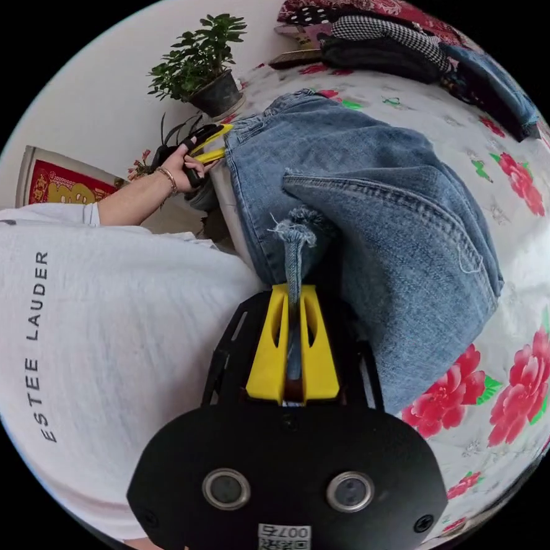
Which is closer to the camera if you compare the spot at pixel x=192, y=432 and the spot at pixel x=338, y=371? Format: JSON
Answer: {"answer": "spot at pixel x=192, y=432"}
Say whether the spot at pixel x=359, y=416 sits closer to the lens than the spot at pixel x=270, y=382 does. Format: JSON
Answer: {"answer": true}
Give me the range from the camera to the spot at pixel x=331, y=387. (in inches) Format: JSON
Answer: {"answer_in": 2}
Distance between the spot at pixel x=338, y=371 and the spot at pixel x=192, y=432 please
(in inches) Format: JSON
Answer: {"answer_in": 2}
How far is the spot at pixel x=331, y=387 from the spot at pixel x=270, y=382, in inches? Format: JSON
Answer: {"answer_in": 1}
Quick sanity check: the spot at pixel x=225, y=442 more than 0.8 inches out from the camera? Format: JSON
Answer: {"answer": true}
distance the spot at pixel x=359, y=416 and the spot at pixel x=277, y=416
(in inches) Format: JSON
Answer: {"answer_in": 1}
